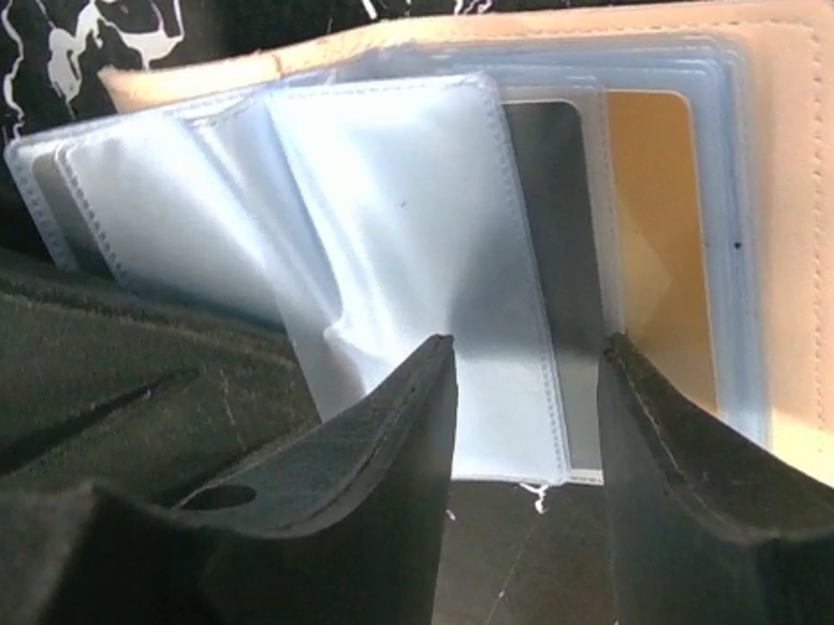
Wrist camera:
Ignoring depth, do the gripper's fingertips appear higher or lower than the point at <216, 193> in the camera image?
The gripper's fingertips are lower in the camera image.
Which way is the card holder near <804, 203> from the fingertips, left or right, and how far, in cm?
The lateral move that lines the hand up with the card holder near <804, 203> is 4.7 centimeters right.
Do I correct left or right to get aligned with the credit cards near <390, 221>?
Relative to the gripper, the credit cards near <390, 221> is on the left.
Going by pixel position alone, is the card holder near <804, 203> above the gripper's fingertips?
Yes.
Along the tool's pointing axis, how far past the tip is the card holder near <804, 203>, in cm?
In the pointing direction, the distance still to close between the jaws and the card holder near <804, 203> is 0.6 centimeters.
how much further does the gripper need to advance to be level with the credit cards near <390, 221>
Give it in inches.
The axial distance from the jaws to the credit cards near <390, 221> is 0.6 inches.
